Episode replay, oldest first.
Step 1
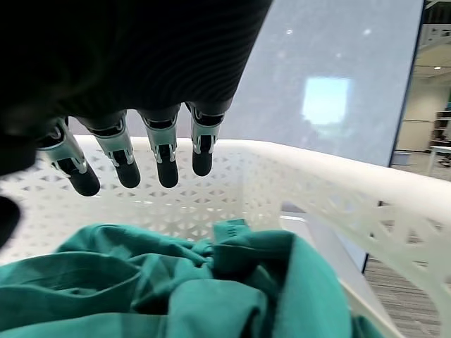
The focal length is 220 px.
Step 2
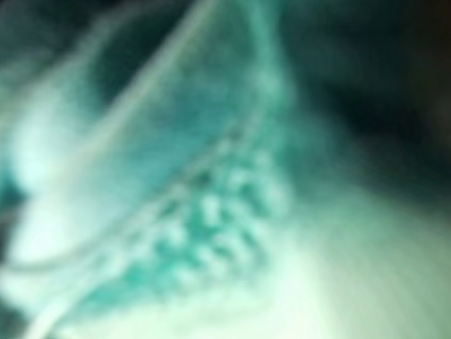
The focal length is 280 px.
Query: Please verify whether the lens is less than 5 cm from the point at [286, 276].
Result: No
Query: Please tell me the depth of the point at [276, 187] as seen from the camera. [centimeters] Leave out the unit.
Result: 7.4
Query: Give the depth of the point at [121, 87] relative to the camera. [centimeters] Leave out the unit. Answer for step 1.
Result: 5.8
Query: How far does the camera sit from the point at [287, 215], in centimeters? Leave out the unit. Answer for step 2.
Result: 7.3
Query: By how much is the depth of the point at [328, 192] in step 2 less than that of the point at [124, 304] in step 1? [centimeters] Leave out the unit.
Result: 4.2
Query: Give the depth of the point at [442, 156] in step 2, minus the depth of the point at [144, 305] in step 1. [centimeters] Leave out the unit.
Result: -4.5
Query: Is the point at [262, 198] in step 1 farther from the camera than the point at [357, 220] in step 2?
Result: Yes
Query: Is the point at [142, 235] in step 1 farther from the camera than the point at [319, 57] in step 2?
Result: Yes
